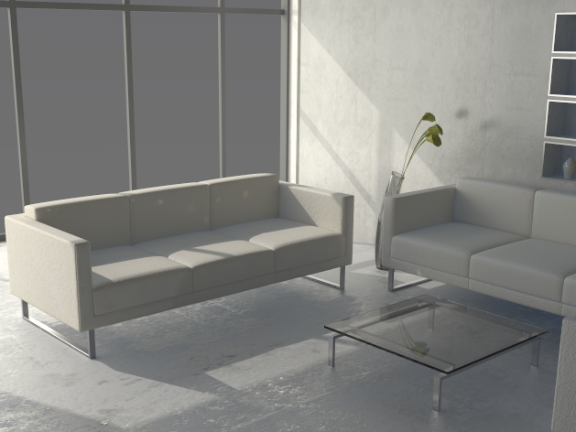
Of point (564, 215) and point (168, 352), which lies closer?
point (168, 352)

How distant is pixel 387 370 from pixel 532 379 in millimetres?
663

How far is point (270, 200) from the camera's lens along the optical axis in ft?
17.4

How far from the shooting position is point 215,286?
436 cm

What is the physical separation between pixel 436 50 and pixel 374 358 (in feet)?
8.07

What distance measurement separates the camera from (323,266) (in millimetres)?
4900

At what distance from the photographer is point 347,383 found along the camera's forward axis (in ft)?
12.1

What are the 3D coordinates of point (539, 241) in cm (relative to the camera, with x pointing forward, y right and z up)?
(479, 148, -15)

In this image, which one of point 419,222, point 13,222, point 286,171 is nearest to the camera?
point 13,222

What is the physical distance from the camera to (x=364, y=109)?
6.10 m

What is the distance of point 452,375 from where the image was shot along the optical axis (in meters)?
3.44

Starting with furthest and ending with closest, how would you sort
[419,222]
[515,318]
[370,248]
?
1. [370,248]
2. [419,222]
3. [515,318]

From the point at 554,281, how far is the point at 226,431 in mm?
1929

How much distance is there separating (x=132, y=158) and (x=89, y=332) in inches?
123

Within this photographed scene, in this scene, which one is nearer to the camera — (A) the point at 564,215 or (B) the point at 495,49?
(A) the point at 564,215

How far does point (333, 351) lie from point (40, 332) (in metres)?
1.59

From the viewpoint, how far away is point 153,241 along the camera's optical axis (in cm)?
470

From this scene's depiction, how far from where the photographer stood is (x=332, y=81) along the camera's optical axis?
6302mm

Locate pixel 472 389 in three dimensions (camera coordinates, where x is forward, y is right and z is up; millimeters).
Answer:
(3637, 827, -780)

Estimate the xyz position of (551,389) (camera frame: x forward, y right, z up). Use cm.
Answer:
(365, 119, -78)

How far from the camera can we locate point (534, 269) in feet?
13.9

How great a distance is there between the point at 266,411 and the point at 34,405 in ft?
3.27
